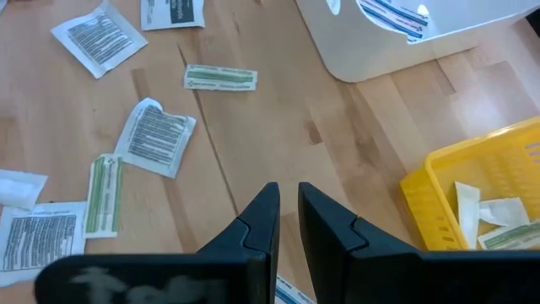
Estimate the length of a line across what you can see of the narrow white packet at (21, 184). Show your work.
True size ≈ 2.4 cm
Edge pixels: (18, 207), (24, 172)
Apparent size = √((24 - 18)² + (207 - 172)²) = 36 px
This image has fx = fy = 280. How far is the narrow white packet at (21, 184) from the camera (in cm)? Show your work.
Depth = focal length × true size / apparent size = 280 × 2.4 / 36 = 18.7 cm
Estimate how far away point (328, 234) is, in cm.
7.2
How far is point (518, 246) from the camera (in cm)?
21.9
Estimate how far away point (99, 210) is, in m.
0.196
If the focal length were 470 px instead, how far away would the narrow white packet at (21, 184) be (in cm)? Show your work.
Depth = focal length × true size / apparent size = 470 × 2.4 / 36 = 31.3 cm
